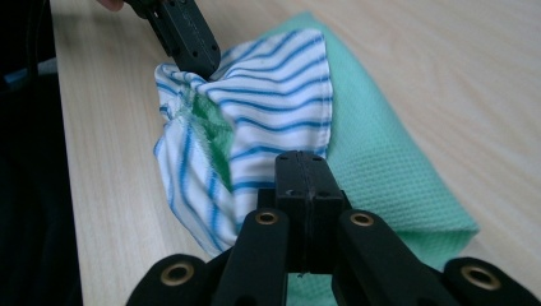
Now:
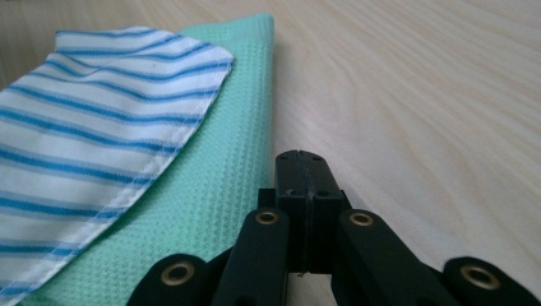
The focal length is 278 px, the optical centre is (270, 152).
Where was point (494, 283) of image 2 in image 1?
on the gripper
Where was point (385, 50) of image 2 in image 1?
[453, 38]
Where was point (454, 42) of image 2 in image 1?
[507, 35]
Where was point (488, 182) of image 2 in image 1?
[537, 122]
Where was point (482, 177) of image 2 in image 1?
[533, 119]
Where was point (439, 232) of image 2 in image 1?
[503, 149]
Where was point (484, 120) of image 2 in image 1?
[532, 85]
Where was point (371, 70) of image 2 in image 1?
[443, 50]
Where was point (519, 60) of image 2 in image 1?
out of view
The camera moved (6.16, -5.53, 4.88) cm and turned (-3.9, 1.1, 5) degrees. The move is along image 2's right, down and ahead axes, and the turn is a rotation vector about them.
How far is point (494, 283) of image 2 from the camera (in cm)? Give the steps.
Same point in image 1: it moves with the camera, so can't triangulate
Depth ~ 5.2 cm
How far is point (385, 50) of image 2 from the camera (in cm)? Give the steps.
Same point in image 1: (453, 38)
Lens distortion: small
Corrected for the turn = (453, 38) rotated by (3.9, -1.1, -5) degrees = (440, 1)
Disparity in x = 440 - 385 = 55 px
Pixels from centre = 440 - 270 = 170 px
Depth = (focal length * move right - pixels from centre * move ahead) / disparity = (278 * 6.16 - 170 * 4.88) / 55 = (1712.48 - 829.6) / 55 = 882.88 / 55 = 16.1 cm
